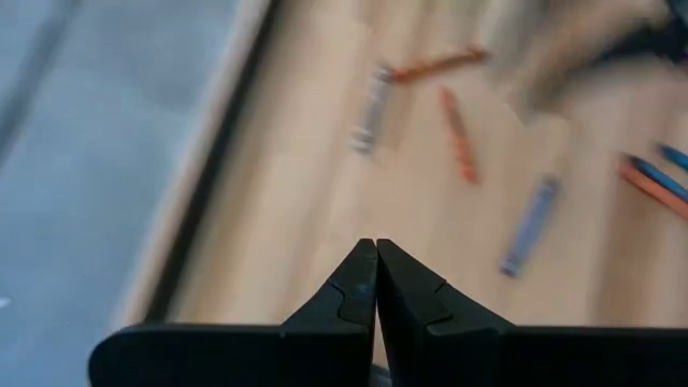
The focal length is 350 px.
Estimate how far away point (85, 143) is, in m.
1.06
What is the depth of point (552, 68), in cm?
30.9
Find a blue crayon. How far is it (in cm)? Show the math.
Pixel: (531, 227)
Endpoints: (508, 274), (555, 178)
Size in the image = √((555 − 508)² + (274 − 178)²) = 107 px
Real size ≈ 9.1 cm
Depth = focal length × real size ÷ size in the image = 350 × 9.1 ÷ 107 = 29.8 cm
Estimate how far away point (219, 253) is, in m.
0.30
